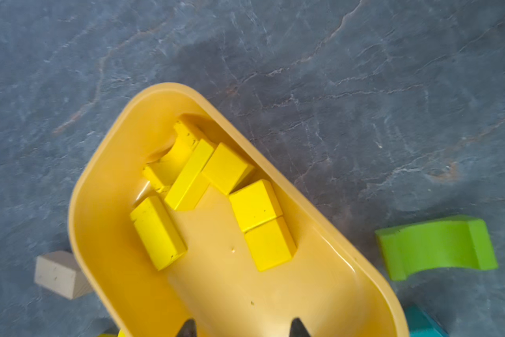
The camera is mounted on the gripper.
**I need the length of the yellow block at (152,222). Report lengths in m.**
0.061 meters

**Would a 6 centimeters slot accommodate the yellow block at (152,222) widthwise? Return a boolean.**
true

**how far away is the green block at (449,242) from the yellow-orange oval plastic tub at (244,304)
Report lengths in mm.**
160 millimeters

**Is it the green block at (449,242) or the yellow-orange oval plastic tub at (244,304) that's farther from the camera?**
the yellow-orange oval plastic tub

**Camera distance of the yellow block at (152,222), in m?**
0.251 meters

